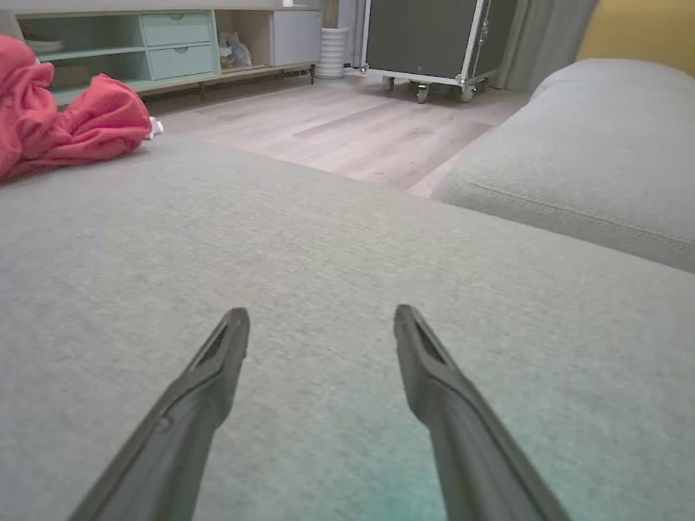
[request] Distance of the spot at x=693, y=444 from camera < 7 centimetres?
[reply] no
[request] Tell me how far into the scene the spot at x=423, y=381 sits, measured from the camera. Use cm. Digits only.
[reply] 8.0
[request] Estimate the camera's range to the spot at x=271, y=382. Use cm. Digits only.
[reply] 13.6
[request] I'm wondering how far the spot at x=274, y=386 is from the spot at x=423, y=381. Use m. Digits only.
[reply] 0.074
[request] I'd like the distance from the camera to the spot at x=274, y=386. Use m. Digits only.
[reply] 0.134
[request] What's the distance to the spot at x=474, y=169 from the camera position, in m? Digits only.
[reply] 0.504
